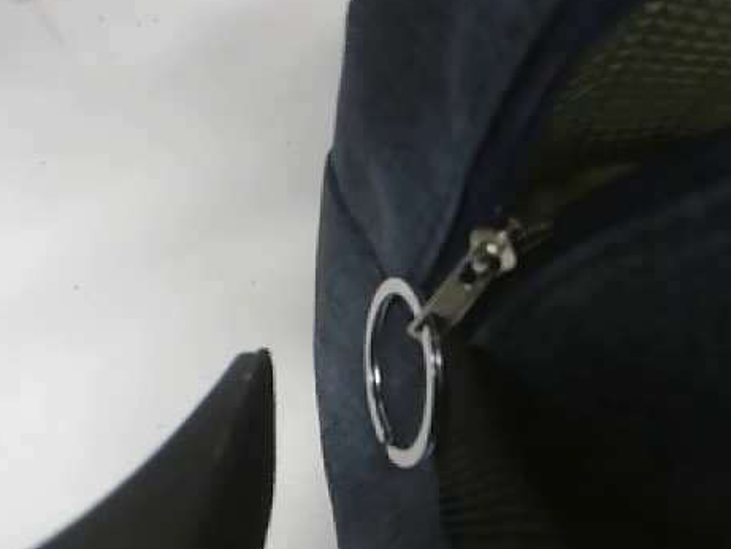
From where the picture was taken, the spot at pixel (137, 10) is about 30 cm away.
In camera coordinates, the spot at pixel (214, 126) has a depth of 28 cm.
The camera depth at the spot at pixel (105, 272) is 25 cm.
The spot at pixel (160, 230) has a depth from the camera of 26 cm.
The spot at pixel (137, 186) lies at roughly 27 cm from the camera.
The estimated depth of the spot at pixel (218, 359) from the camera is 24 cm.
Measured from the camera, the spot at pixel (324, 69) is 30 cm away.
As the crow flies, the spot at pixel (137, 10) to the spot at pixel (218, 359) is 15 cm.
